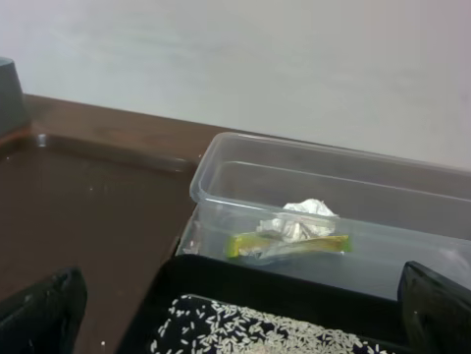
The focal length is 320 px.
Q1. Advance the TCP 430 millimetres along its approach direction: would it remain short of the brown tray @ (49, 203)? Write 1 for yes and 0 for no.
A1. 0

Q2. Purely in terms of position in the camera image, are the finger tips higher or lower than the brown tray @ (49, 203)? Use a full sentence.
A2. The finger tips are lower in the camera image.

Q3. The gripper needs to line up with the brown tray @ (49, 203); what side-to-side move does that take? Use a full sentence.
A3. To line the gripper up with the brown tray @ (49, 203), it needs to move 0.22 metres to the left.

